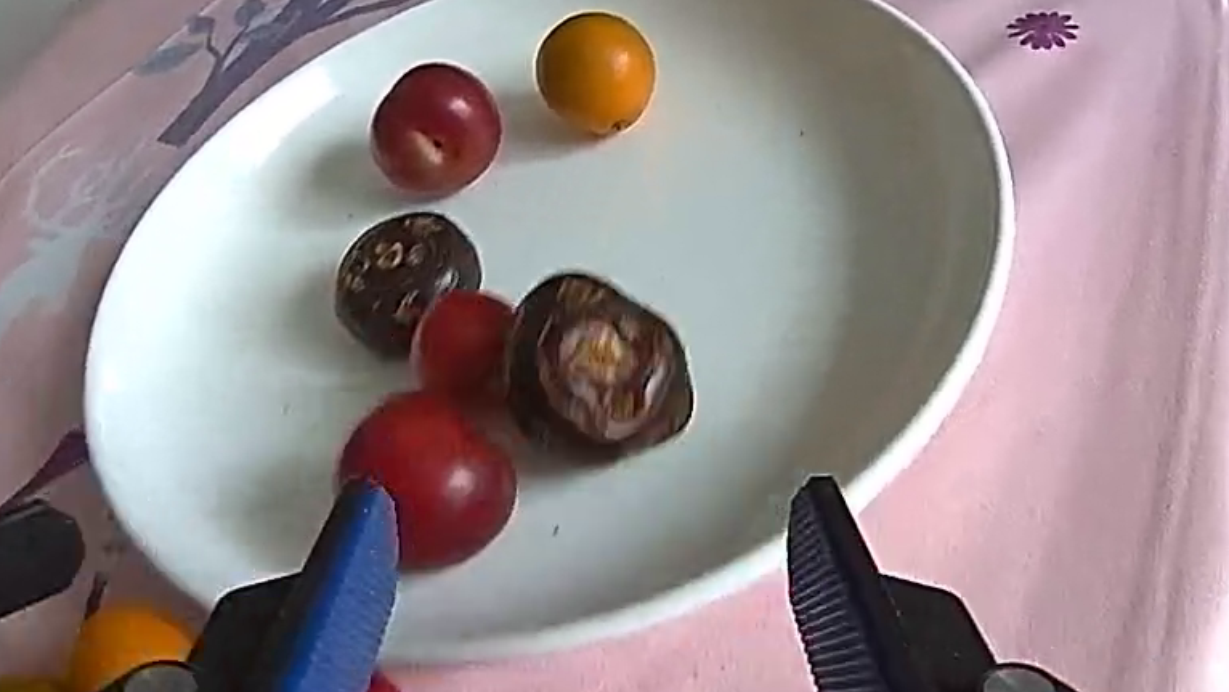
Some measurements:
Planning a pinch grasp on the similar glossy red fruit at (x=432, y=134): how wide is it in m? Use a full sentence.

Side to side, the width of the similar glossy red fruit at (x=432, y=134) is about 0.038 metres.

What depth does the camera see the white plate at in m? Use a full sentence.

The distance from the camera to the white plate is 0.275 metres.

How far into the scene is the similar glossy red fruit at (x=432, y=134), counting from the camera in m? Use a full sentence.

The camera's distance to the similar glossy red fruit at (x=432, y=134) comes out to 0.293 metres.

